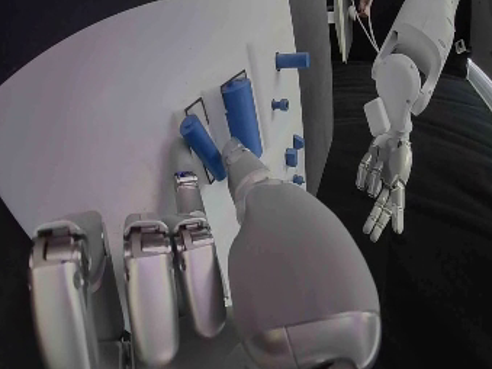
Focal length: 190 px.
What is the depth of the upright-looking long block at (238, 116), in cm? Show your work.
Actual size ≈ 2.5 cm
Edge pixels: (227, 119), (256, 113)
Size in the image = √((256 - 227)² + (119 - 113)²) = 30 px
Depth = focal length · actual size / size in the image = 190 · 2.5 / 30 = 15.8 cm
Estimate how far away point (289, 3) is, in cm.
27.1
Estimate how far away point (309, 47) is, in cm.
37.7
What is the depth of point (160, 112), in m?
0.128
